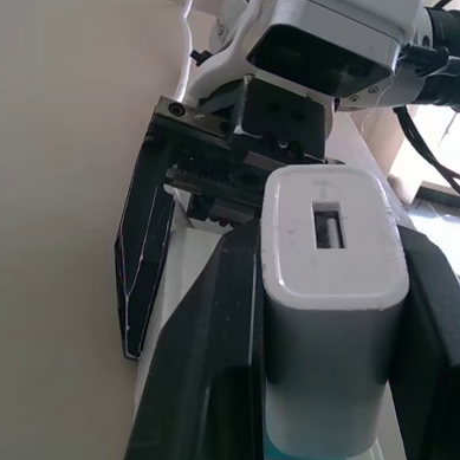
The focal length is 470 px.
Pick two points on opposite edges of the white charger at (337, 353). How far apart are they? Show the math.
Real size ~ 5.6 cm
Edges: (332, 164), (340, 457)
Size in pixels = sqrt((340 - 332)**2 + (457 - 164)**2) = 293 px
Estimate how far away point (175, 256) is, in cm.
14.5
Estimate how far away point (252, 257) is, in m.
0.078
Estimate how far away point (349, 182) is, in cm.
9.0
